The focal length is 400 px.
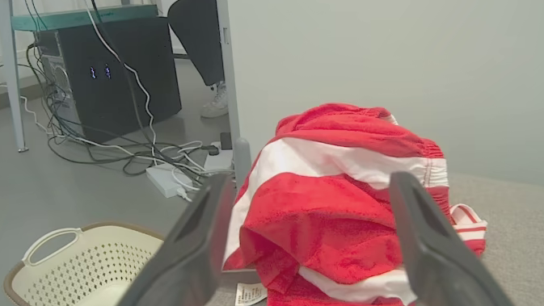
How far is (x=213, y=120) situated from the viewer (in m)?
2.013

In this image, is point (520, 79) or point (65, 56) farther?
point (65, 56)

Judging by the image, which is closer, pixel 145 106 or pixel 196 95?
pixel 145 106

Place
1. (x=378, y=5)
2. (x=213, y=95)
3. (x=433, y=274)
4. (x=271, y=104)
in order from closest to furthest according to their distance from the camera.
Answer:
1. (x=433, y=274)
2. (x=378, y=5)
3. (x=271, y=104)
4. (x=213, y=95)

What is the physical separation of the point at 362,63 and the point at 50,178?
1224 mm

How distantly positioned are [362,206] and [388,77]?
0.558 meters

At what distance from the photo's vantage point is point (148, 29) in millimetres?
1840

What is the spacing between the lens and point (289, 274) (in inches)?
12.23

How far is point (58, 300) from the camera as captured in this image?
0.816m

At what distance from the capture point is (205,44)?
72.91 inches

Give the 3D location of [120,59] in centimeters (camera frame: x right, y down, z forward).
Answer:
(-62.6, -39.0, 173.3)

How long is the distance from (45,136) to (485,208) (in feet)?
6.256

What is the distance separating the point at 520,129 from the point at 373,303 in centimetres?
57.9

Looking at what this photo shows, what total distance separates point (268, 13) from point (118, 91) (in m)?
1.122

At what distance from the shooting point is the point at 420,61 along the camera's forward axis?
2.400ft

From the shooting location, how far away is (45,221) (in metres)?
1.220

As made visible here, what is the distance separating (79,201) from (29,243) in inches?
8.62

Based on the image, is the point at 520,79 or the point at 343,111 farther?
the point at 520,79

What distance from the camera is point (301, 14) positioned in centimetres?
81.2

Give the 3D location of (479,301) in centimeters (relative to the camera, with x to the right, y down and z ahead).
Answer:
(3.5, 2.5, 6.3)

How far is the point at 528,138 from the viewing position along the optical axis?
0.686m

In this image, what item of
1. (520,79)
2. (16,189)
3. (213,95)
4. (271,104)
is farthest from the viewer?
(213,95)

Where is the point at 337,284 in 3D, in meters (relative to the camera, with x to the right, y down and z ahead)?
(0.049, 0.098, 0.288)
